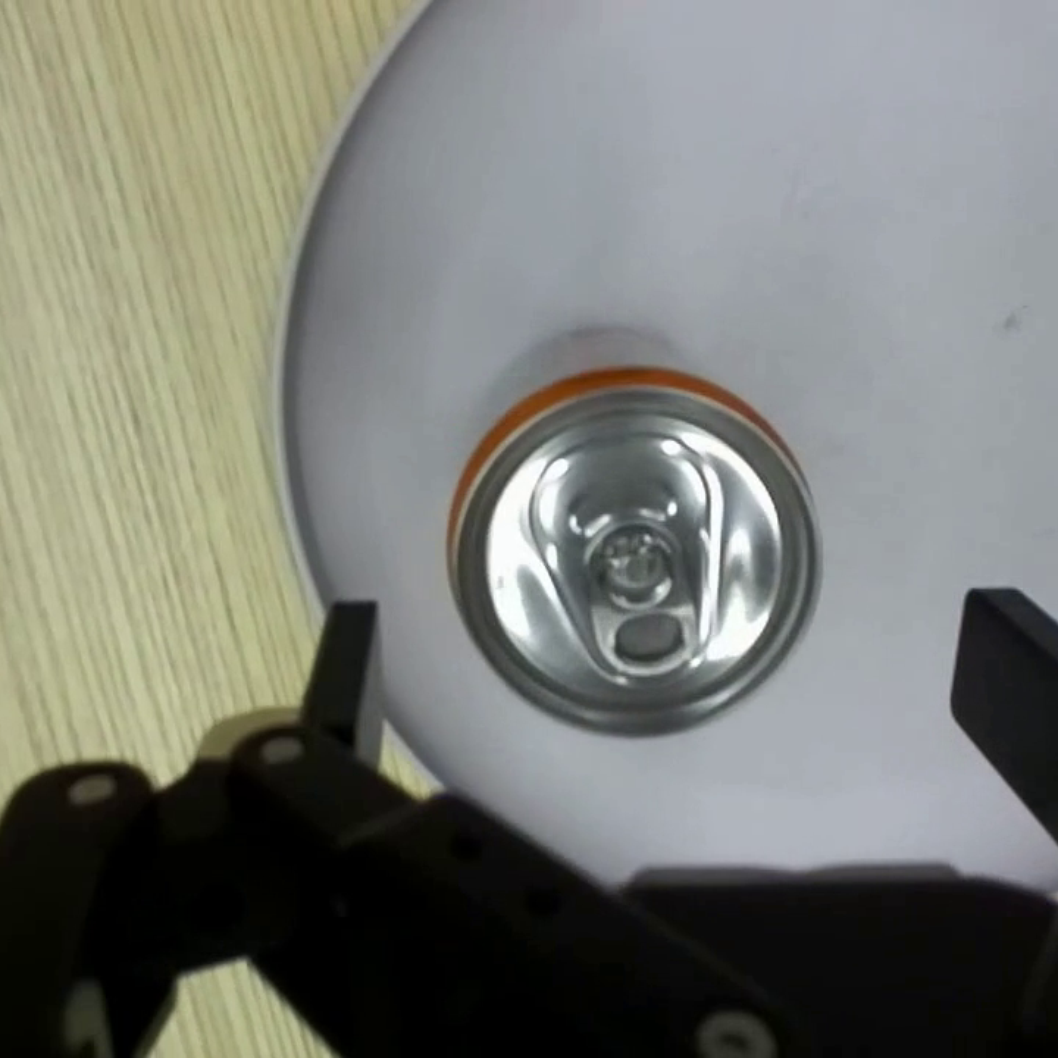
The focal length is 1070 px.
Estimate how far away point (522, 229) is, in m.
0.248
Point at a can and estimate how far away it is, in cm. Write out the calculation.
Location: (631, 526)
Endpoints: (501, 416), (763, 678)
Span in the image = √((763 - 501)² + (678 - 416)²) = 371 px
Real span ≈ 5.6 cm
Distance = focal length · real span / span in the image = 1070 · 5.6 / 371 = 16.2 cm
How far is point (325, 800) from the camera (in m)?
0.103
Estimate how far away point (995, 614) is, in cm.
14.7
